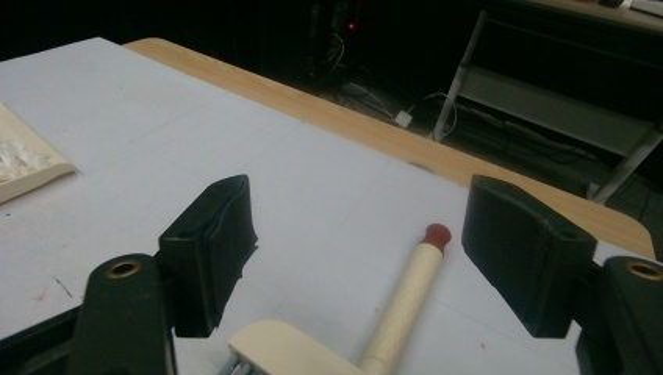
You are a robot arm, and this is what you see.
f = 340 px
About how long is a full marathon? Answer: About 42.2 km
Less than 29 millimetres between the lens and point (149, 263)? Return a boolean. Answer: false
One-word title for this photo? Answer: Tabletop
Range to the dustpan seen at (27, 172)? Give it in millimeters. Number only. Answer: 284
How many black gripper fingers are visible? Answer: Two fingers
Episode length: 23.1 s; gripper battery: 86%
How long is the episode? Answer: The episode is 23.1 s long.
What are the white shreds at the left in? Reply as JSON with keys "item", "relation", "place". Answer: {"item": "white shreds", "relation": "in", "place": "beige tray"}
